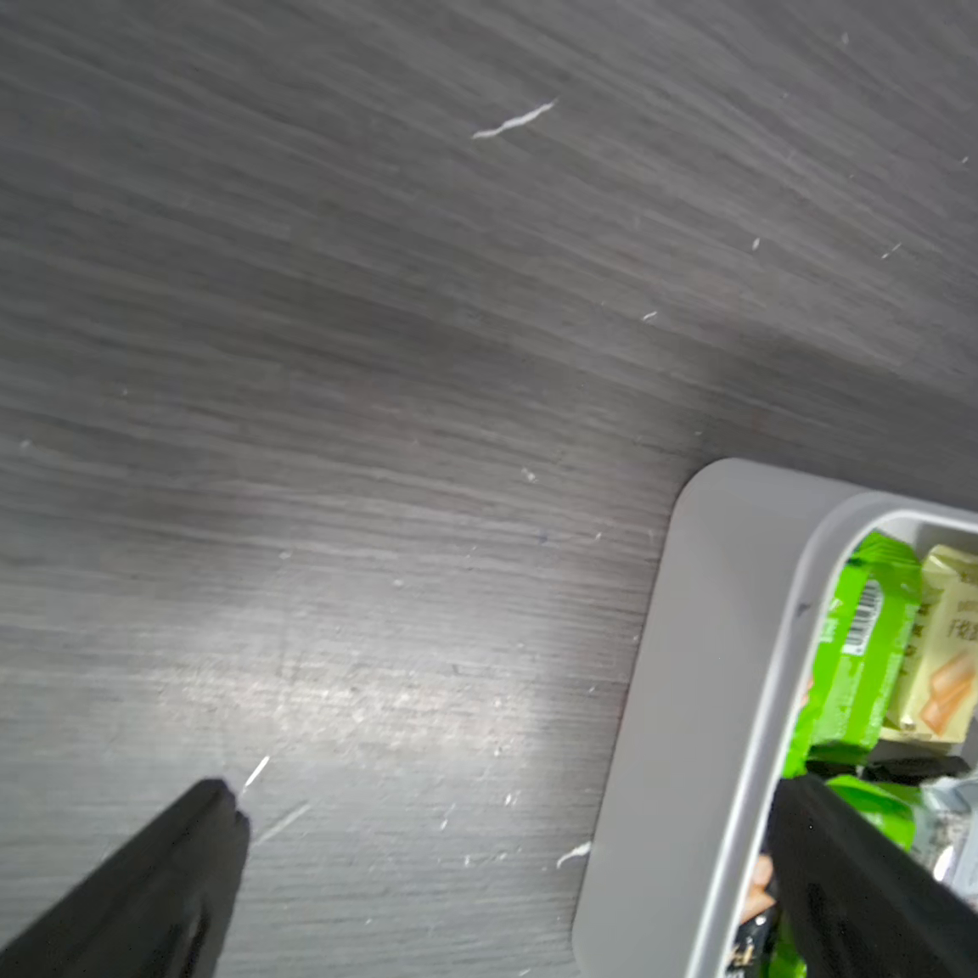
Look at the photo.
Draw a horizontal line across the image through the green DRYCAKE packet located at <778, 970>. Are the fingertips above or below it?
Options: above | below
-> above
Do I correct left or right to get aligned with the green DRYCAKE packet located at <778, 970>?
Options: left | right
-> right
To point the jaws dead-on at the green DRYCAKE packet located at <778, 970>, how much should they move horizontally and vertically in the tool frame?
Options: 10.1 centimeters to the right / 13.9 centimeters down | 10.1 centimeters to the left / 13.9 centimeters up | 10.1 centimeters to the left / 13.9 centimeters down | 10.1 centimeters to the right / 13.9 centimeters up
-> 10.1 centimeters to the right / 13.9 centimeters down
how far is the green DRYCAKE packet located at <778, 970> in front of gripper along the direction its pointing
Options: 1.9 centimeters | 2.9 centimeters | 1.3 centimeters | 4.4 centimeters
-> 4.4 centimeters
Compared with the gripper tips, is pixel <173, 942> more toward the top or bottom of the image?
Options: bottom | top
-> bottom
